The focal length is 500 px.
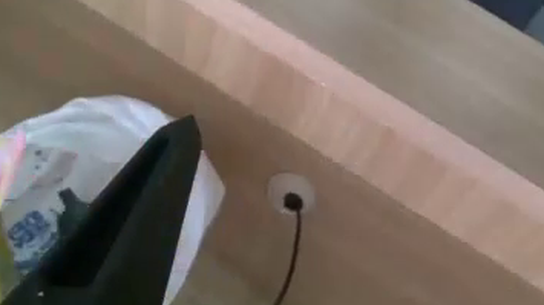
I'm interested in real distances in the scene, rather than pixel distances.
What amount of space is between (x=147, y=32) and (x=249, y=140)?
18.4cm

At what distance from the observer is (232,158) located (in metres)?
0.602

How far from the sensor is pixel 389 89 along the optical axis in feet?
1.143

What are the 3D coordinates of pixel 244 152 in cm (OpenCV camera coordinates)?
(-3.1, 0.0, 61.0)

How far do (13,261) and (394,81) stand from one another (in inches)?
14.54

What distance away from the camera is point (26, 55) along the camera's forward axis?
629mm

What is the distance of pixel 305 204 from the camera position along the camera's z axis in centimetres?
57.9

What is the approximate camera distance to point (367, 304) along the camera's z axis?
521mm

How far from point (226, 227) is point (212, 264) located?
0.044 m

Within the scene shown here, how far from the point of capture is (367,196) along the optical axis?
0.596m

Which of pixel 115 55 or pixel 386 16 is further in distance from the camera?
pixel 115 55

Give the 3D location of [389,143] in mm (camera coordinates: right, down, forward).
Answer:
(130, -10, 543)

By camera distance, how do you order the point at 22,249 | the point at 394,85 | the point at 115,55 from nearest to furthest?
1. the point at 394,85
2. the point at 22,249
3. the point at 115,55

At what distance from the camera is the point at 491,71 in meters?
0.388

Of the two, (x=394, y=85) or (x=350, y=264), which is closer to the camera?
(x=394, y=85)

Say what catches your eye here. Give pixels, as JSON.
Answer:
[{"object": "bag", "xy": [49, 233]}]

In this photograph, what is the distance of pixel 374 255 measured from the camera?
21.85 inches

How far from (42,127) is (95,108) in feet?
0.166
